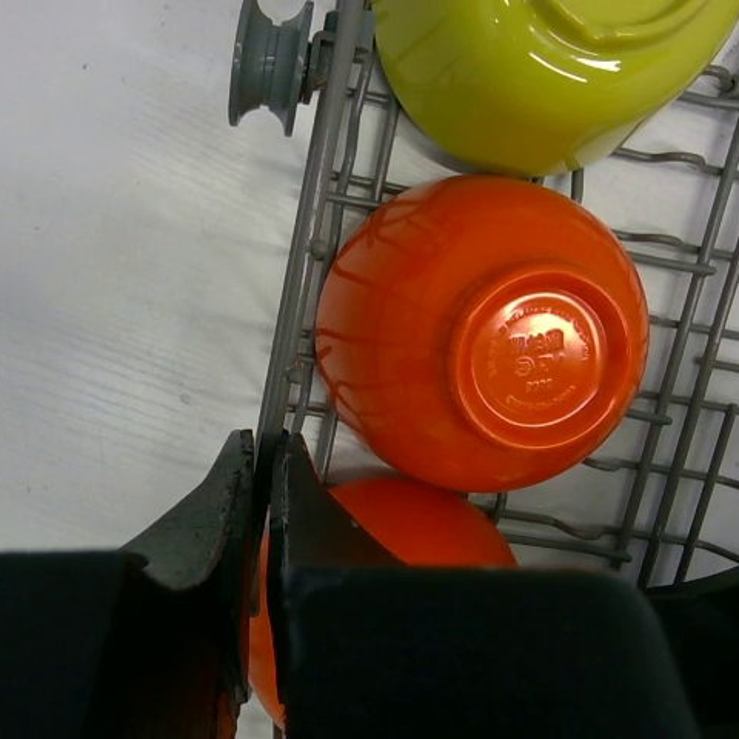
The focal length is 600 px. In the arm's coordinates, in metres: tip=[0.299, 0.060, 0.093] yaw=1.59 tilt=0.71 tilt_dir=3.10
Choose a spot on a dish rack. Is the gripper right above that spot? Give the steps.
Dish rack: pixel (336, 65)
Going straight down, the gripper lands at: (264, 413)
Error right in the image: about 0.014 m
Error up in the image: about 0.089 m
Image right, in the arm's axes = (cos(yaw), sin(yaw)) = (cos(1.59), sin(1.59)) = (-0.019, 1.000)
Image up, in the arm's axes = (-sin(yaw), cos(yaw)) = (-1.000, -0.019)
Move = error right * image right + error up * image up = 0.014 * (-0.019, 1.000) + 0.089 * (-1.000, -0.019) = (-0.089, 0.012) m
New position = tip + move = (0.299, 0.060) + (-0.089, 0.012) = (0.210, 0.072) m
Distance to move = sqrt((-0.089)^2 + 0.012^2) = 0.090 m
Lined up (within 0.02 m)? 0.090 >= 0.02, so no
